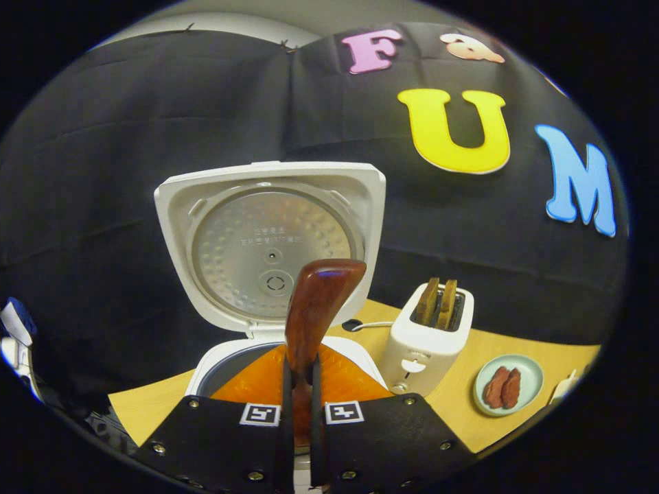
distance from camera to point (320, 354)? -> 11.7 centimeters.
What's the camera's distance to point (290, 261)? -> 22.5 centimeters.
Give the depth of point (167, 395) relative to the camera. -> 25.4 centimeters.
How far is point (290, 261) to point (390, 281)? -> 53.1 centimeters.
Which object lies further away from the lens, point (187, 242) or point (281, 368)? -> Point (187, 242).
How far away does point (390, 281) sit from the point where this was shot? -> 68.6 centimeters.
